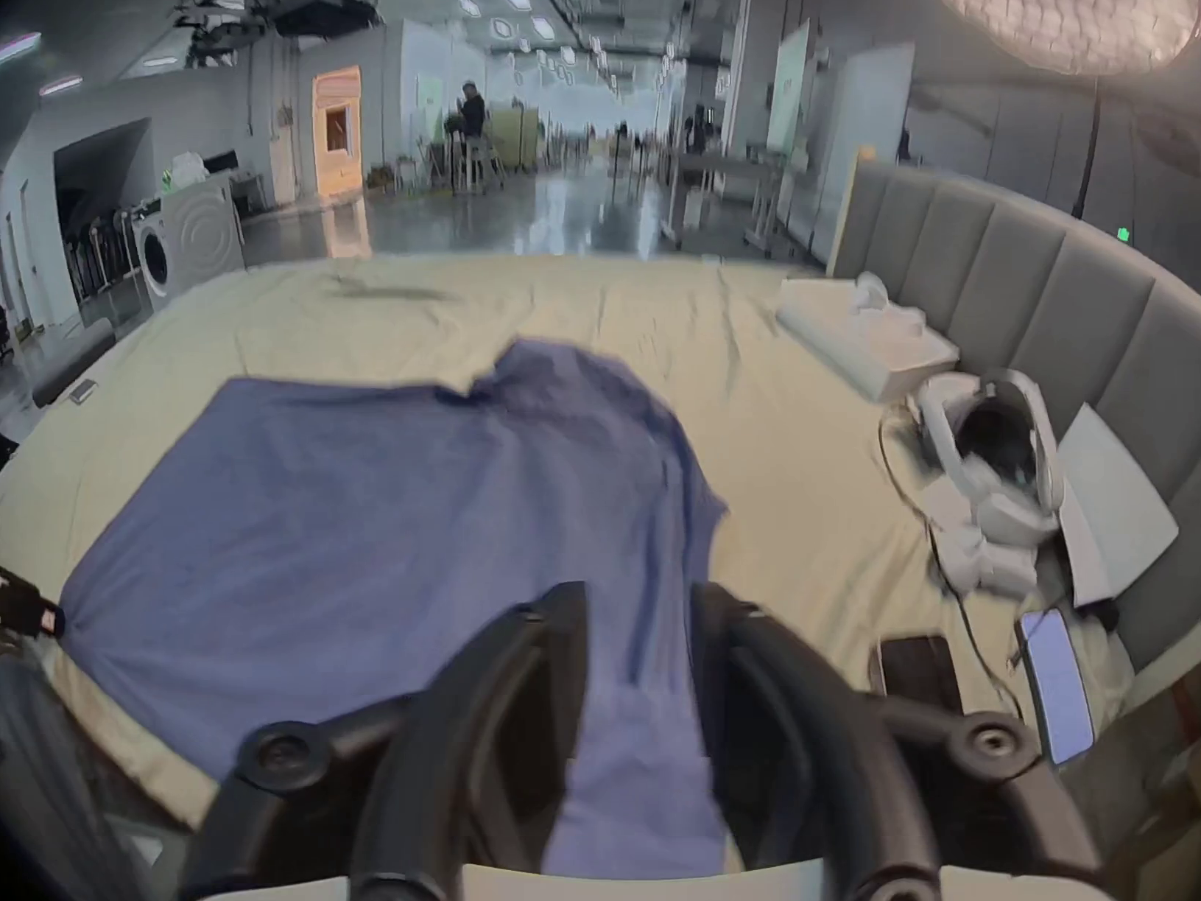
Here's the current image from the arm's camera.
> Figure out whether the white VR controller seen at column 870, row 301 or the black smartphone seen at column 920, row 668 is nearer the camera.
The black smartphone
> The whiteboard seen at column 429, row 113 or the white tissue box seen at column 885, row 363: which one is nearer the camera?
The white tissue box
